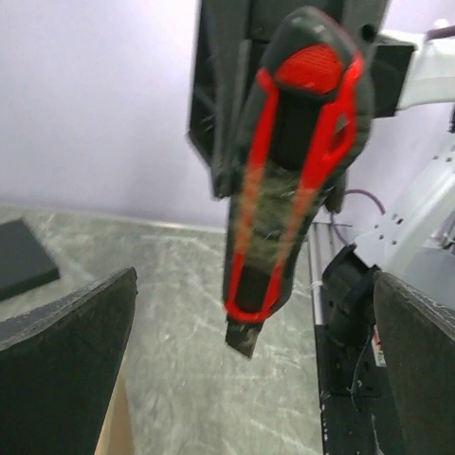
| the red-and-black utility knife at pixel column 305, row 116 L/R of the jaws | right |
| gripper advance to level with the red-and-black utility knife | 2.7cm |
